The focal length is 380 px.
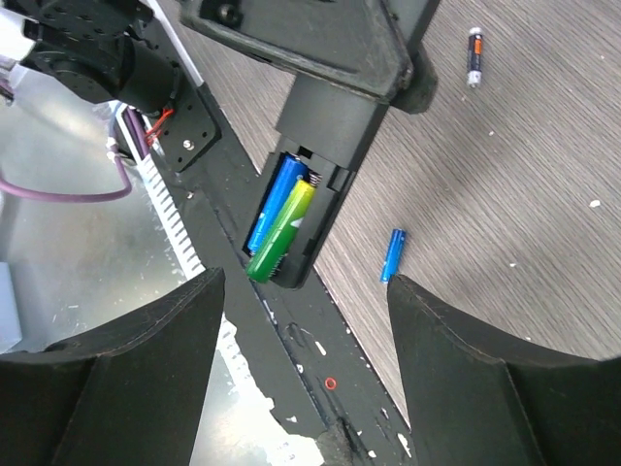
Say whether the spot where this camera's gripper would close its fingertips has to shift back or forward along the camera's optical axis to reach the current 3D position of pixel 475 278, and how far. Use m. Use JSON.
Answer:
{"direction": "forward", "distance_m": 0.118}

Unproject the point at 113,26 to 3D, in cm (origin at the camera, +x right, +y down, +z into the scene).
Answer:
(-12.5, -12.9, 23.6)

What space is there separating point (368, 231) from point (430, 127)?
0.306 ft

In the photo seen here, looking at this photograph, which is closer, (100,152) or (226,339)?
(226,339)

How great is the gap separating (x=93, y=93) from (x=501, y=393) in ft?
1.29

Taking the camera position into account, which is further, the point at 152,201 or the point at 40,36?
the point at 152,201

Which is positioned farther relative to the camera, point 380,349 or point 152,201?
point 152,201

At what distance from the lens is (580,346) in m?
0.24

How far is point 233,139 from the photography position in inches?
14.99

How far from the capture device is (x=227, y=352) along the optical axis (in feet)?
1.18

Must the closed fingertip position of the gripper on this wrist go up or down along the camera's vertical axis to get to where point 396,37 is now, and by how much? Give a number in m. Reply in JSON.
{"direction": "up", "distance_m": 0.076}

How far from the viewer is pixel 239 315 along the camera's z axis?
1.167 feet

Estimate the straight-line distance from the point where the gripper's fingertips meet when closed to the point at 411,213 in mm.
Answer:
167

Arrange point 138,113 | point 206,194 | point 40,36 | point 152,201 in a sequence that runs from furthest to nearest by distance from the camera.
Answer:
1. point 138,113
2. point 152,201
3. point 206,194
4. point 40,36

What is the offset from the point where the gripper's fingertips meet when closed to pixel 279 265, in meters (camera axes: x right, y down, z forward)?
(-0.010, -0.005, 0.003)

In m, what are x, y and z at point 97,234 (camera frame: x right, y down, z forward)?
(-0.264, 0.002, 0.464)

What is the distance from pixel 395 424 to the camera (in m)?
0.28

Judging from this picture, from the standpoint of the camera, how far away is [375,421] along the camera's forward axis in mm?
292

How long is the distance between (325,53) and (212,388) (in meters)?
0.33

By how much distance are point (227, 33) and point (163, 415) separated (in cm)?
12.3

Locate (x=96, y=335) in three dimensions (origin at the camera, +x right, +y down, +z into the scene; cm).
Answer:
(-4.6, 2.2, 8.1)

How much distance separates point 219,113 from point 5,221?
0.42m

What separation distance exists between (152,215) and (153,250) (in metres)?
0.04

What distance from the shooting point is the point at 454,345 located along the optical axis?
79 millimetres

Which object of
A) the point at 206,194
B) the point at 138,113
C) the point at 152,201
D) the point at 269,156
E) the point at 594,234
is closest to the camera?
the point at 269,156

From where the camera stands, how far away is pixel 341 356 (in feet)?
1.01

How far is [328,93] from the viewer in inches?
5.28
